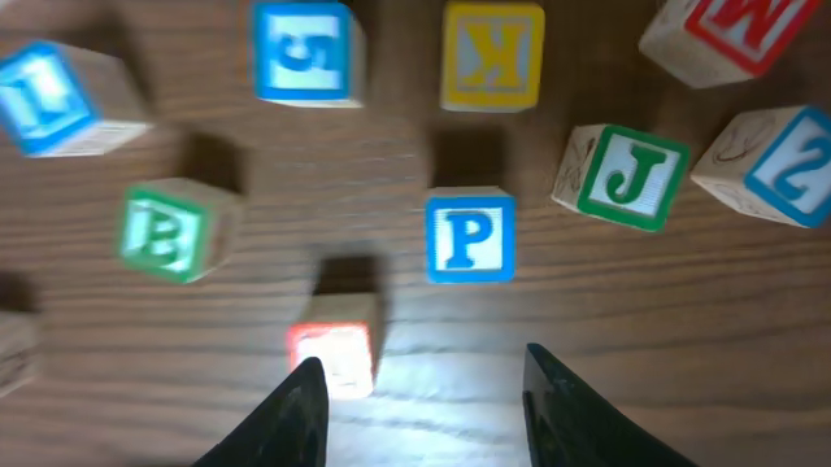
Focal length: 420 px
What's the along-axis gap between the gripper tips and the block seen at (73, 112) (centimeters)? Approximately 7.4cm
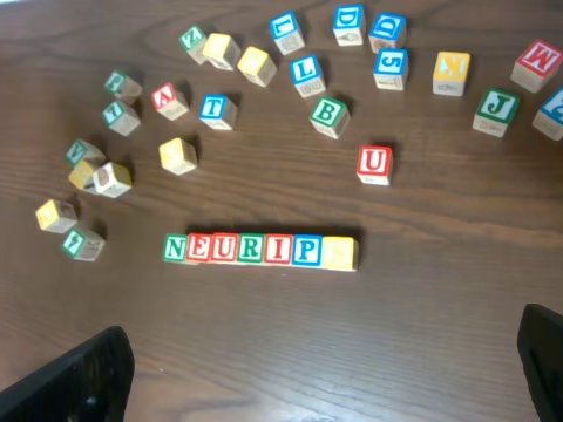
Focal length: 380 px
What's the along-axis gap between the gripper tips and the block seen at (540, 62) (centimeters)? Approximately 29.9cm
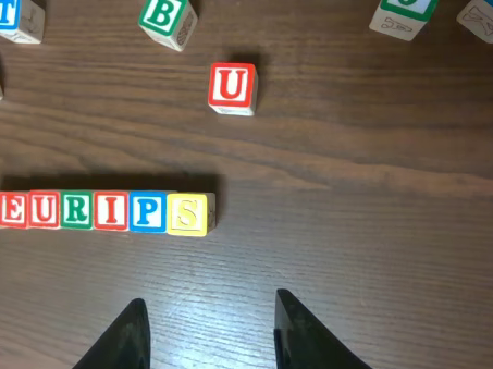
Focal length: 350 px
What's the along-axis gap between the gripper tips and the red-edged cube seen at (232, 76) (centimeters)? Approximately 18.3cm
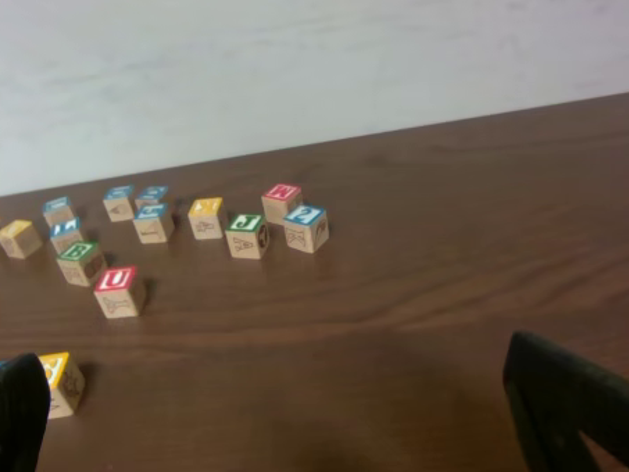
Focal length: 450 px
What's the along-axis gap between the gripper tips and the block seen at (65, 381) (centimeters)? Approximately 15.6cm
